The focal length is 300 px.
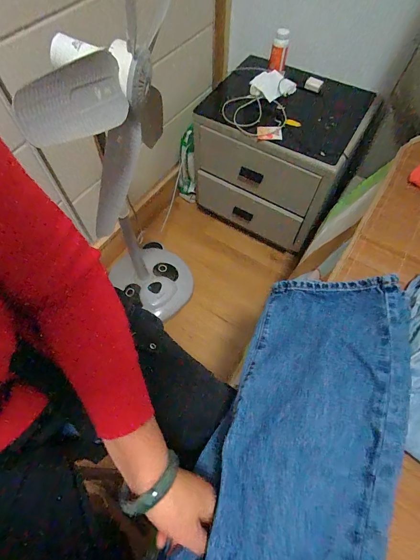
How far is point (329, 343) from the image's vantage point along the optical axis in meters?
0.419

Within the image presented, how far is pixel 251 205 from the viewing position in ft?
3.555

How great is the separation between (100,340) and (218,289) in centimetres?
83.4

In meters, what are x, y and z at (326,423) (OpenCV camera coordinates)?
(0.138, 0.170, 0.355)

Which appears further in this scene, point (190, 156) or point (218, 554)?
point (190, 156)

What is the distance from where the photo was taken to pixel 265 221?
1107 mm

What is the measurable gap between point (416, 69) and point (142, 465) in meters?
1.041

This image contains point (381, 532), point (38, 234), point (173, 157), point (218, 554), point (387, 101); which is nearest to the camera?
point (38, 234)

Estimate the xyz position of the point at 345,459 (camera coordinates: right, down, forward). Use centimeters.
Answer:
(15.6, 20.8, 34.8)

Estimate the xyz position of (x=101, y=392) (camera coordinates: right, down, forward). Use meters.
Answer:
(-0.112, 0.116, 0.310)

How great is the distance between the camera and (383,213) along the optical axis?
59.2 cm

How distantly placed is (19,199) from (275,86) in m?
0.993

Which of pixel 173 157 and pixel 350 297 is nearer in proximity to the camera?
pixel 350 297

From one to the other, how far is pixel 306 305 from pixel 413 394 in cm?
17.6

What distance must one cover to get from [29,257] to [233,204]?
92.6cm

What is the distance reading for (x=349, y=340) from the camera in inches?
16.18

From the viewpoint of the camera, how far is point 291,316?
47.6 cm

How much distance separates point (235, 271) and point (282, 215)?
276 mm

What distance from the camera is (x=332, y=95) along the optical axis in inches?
37.13

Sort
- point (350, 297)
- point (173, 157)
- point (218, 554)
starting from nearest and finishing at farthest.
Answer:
point (218, 554), point (350, 297), point (173, 157)

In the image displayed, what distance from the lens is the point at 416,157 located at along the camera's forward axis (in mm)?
678

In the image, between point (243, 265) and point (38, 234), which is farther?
point (243, 265)

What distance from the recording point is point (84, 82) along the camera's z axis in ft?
1.162
